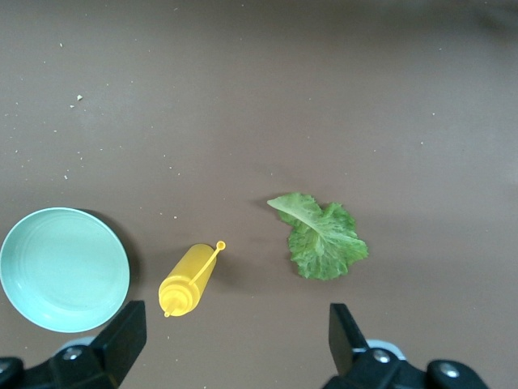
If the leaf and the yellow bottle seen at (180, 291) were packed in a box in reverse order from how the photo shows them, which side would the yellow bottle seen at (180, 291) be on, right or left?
right

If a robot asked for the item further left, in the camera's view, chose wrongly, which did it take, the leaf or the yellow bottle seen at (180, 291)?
the leaf

